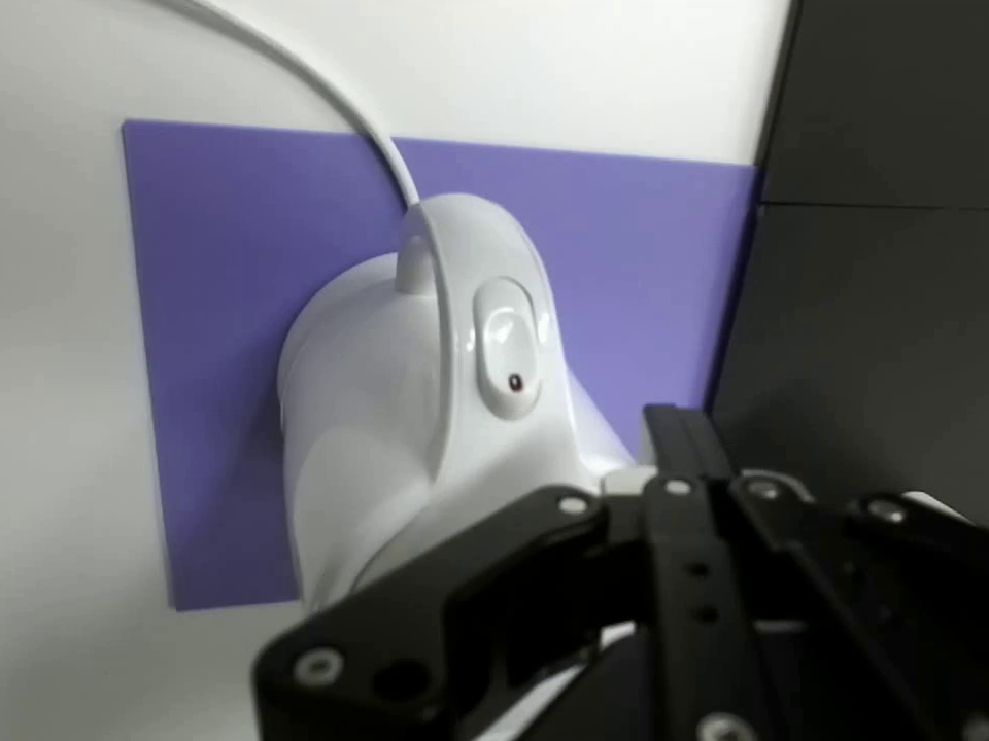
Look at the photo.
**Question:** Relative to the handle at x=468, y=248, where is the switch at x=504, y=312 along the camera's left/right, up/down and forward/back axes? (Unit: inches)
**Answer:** 0.4 to the right, 0.8 down, 0.5 back

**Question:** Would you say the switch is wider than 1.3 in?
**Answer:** nope

